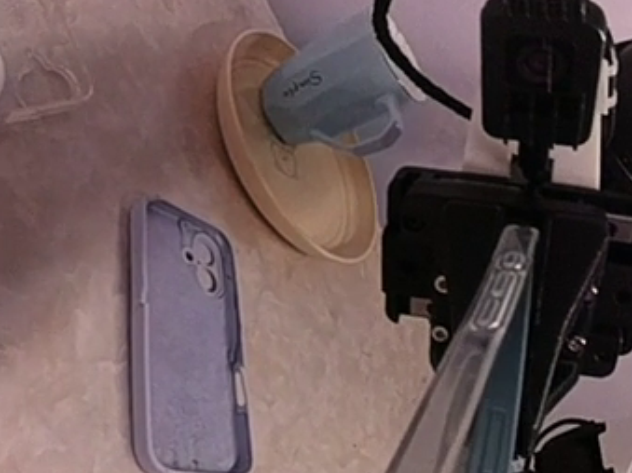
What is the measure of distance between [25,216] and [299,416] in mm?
213

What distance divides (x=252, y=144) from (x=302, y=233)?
0.077 m

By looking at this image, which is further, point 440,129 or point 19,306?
point 440,129

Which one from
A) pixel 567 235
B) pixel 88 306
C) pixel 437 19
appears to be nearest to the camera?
pixel 567 235

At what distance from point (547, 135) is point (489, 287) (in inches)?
2.57

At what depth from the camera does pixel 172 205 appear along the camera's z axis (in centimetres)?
36.5

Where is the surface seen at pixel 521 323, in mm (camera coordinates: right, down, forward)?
(49, 21, 153)

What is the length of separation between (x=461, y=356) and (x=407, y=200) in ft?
0.362

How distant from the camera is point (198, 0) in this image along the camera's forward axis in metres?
0.497

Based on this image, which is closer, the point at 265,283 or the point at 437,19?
the point at 265,283

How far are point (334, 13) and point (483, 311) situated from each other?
0.584m

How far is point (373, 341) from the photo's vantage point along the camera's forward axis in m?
0.536

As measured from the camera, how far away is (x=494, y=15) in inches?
6.71

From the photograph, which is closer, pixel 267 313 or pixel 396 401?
pixel 267 313

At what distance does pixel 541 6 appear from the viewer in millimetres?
166

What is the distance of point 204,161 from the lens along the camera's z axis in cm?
42.6

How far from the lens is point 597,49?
0.167 metres

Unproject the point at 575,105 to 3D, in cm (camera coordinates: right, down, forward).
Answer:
(7.6, -4.0, 18.4)

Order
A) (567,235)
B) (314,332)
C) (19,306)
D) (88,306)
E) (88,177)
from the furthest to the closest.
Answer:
(314,332), (88,177), (88,306), (19,306), (567,235)

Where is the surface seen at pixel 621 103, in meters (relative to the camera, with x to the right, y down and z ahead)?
(0.133, -0.061, 0.265)

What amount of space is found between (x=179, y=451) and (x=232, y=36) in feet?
1.138

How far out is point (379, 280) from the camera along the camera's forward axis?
593mm

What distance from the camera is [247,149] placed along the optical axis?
430 mm
